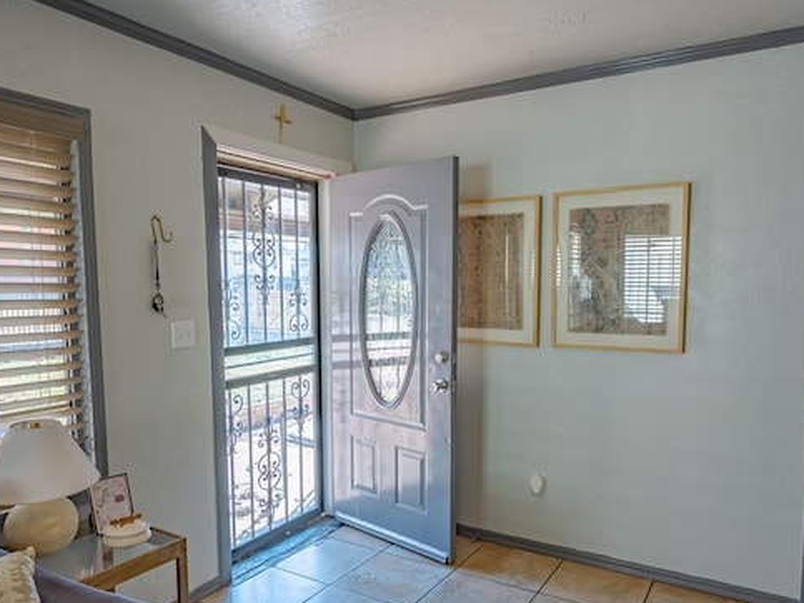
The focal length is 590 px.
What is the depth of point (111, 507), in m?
2.027
